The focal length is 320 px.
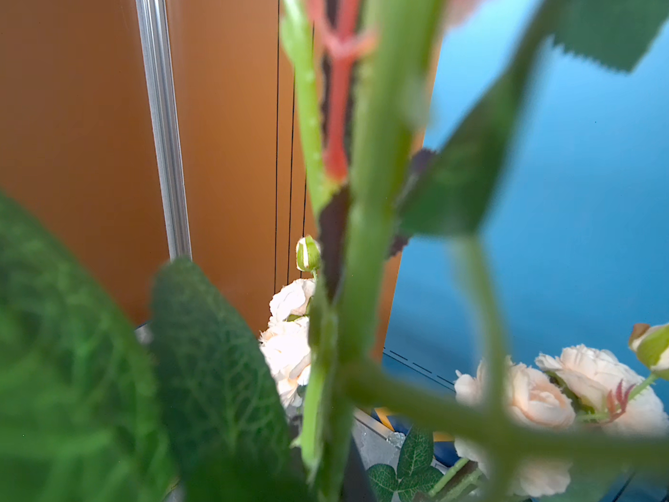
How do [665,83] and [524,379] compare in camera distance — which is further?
[665,83]

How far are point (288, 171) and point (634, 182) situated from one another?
487 millimetres

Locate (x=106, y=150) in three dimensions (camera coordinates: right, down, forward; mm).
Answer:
(-496, -203, 672)

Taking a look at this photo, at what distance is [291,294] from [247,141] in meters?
0.434

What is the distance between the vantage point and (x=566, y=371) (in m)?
0.224

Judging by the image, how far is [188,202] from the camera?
0.826m

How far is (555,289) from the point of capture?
1.429ft

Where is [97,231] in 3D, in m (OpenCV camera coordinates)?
(-0.541, -0.041, 0.705)

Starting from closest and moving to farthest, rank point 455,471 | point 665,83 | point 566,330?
1. point 455,471
2. point 665,83
3. point 566,330

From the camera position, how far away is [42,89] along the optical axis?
55.4 cm

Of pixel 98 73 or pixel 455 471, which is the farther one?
pixel 98 73

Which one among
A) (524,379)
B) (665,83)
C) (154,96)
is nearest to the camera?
(524,379)

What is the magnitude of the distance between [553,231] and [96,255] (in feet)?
2.887

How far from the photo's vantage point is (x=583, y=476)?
19.9cm

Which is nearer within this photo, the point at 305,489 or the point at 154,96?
the point at 305,489

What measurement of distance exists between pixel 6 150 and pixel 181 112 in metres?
0.323

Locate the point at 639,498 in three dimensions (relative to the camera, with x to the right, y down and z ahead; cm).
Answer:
(41.2, 31.3, 46.2)

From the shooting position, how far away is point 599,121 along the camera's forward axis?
14.08 inches

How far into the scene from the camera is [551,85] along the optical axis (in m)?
0.369

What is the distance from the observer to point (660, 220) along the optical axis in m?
0.360

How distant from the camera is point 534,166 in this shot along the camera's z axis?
1.320ft

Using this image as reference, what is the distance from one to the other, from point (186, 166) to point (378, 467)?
0.755 m

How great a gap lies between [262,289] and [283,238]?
160 millimetres
